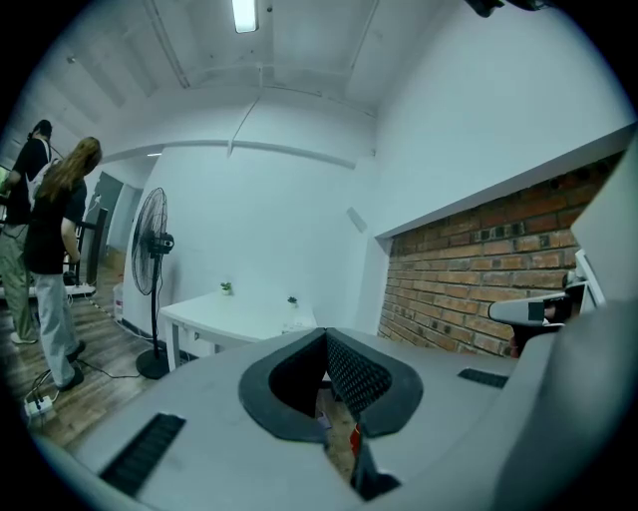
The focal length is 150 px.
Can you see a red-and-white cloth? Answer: no
